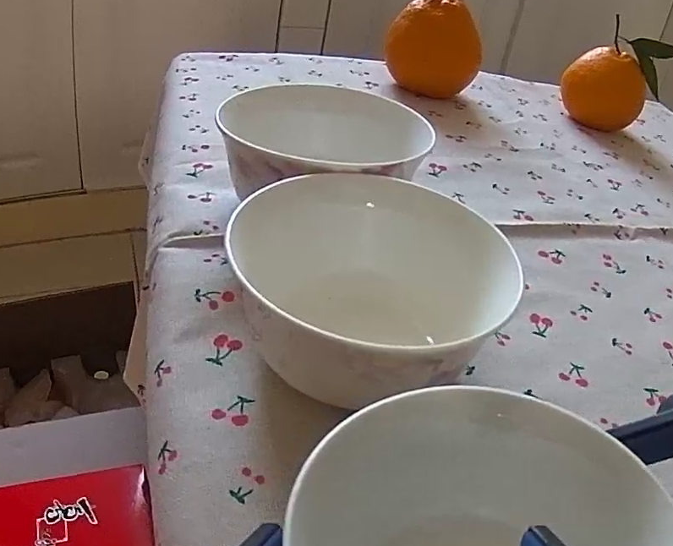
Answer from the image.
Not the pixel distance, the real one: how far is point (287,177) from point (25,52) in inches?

around 37.7 in

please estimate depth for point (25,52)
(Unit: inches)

around 38.7 in

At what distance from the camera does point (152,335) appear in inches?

around 10.4 in

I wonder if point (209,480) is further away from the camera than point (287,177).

no

